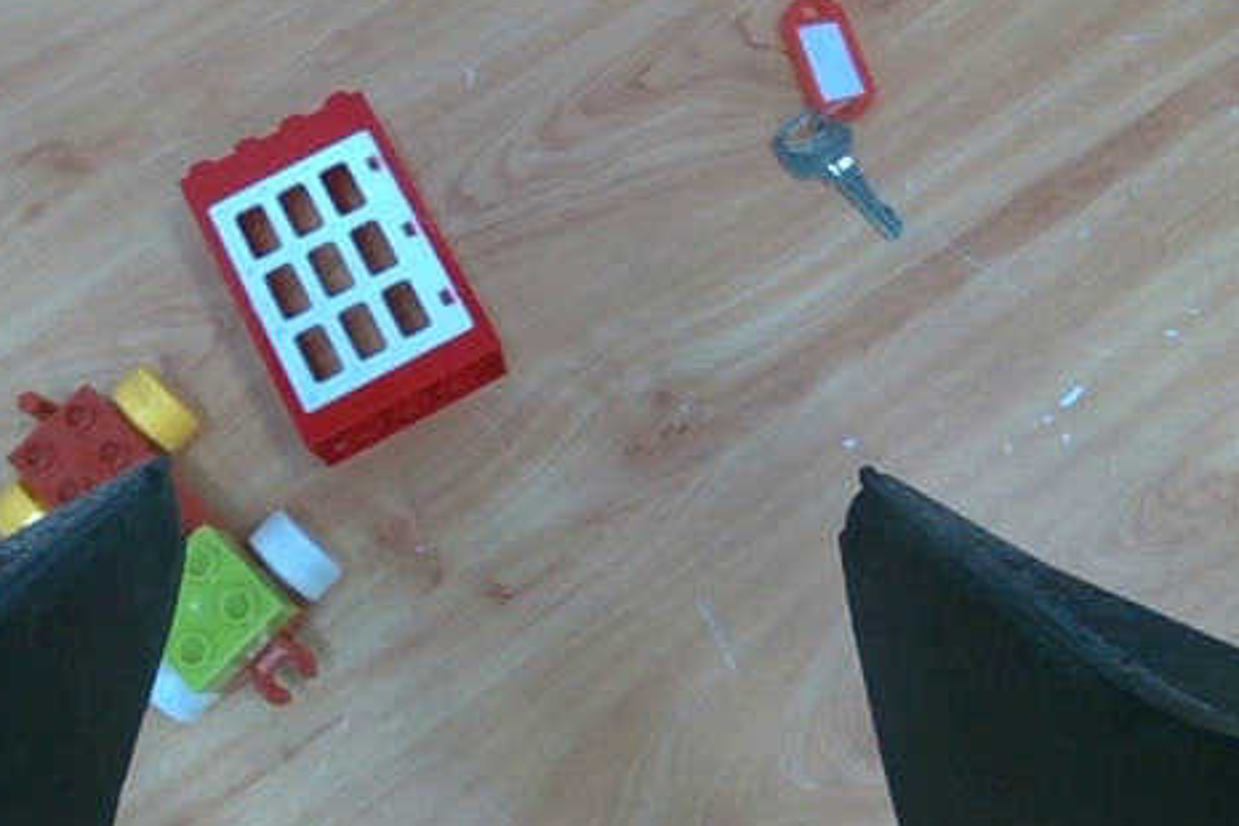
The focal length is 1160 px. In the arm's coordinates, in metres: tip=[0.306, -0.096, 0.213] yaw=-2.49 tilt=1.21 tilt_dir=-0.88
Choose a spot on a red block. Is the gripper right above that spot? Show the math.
Red block: at (347, 283)
Going straight down, the gripper lands at: (575, 633)
Offset right in the image: about -0.066 m
Offset up in the image: about 0.098 m
Image right, in the arm's axes = (cos(yaw), sin(yaw)) = (cos(-2.49), sin(-2.49)) = (-0.795, -0.606)
Image up, in the arm's axes = (-sin(yaw), cos(yaw)) = (0.606, -0.795)
Move = offset right * image right + offset up * image up = -0.066 * (-0.795, -0.606) + 0.098 * (0.606, -0.795) = (0.112, -0.038) m
New position = tip + move = (0.306, -0.096) + (0.112, -0.038) = (0.418, -0.134) m
Distance to move = sqrt(0.112^2 + (-0.038)^2) = 0.118 m
Lined up (within 0.02 m)? 0.118 >= 0.02, so no
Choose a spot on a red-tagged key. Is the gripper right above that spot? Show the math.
Red-tagged key: at (819, 30)
Going straight down, the gripper lands at: (575, 633)
Offset right in the image: about 0.084 m
Offset up in the image: about 0.198 m
Image right, in the arm's axes = (cos(yaw), sin(yaw)) = (cos(-2.49), sin(-2.49)) = (-0.795, -0.606)
Image up, in the arm's axes = (-sin(yaw), cos(yaw)) = (0.606, -0.795)
Move = offset right * image right + offset up * image up = 0.084 * (-0.795, -0.606) + 0.198 * (0.606, -0.795) = (0.053, -0.208) m
New position = tip + move = (0.306, -0.096) + (0.053, -0.208) = (0.359, -0.304) m
Distance to move = sqrt(0.053^2 + (-0.208)^2) = 0.215 m
Lined up (within 0.02 m)? 0.215 >= 0.02, so no
